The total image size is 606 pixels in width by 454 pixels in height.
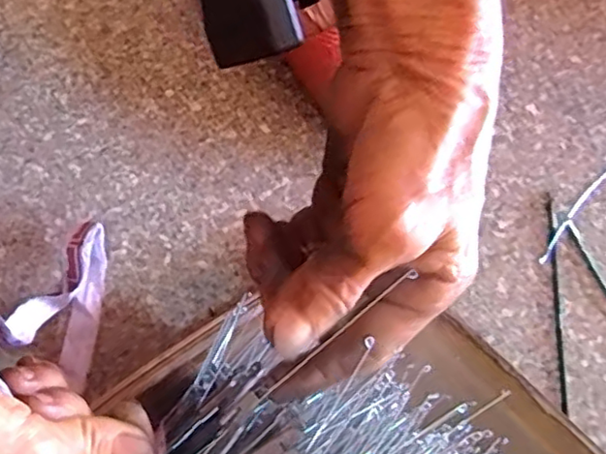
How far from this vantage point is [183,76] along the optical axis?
446mm

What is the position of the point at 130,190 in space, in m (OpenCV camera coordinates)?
(-0.117, -0.025, 0.417)

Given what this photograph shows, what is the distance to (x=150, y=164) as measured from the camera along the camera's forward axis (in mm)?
423

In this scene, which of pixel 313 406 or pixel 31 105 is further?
pixel 31 105

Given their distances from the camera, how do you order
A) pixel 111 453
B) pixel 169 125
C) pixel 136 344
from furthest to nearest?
pixel 169 125, pixel 136 344, pixel 111 453

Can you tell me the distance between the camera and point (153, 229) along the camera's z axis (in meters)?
0.413

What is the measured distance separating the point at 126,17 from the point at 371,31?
28.7 cm

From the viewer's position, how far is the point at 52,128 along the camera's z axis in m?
0.420

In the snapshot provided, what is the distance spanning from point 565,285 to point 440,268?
249 millimetres

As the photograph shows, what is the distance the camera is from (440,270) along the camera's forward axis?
0.232 meters

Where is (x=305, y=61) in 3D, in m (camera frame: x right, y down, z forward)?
(0.001, -0.113, 0.437)

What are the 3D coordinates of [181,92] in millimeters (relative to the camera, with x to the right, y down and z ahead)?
(-86, -95, 441)

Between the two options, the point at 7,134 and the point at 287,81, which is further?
the point at 287,81

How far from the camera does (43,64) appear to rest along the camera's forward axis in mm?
431

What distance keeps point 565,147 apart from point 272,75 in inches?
8.32

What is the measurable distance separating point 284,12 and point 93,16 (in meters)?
0.295

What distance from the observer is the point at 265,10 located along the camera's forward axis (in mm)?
204

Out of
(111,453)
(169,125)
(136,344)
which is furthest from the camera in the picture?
(169,125)

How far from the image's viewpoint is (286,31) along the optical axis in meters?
0.206

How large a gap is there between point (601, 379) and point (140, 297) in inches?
11.97

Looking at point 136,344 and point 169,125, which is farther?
point 169,125

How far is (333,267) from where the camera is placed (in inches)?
8.47

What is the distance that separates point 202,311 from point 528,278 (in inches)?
8.62
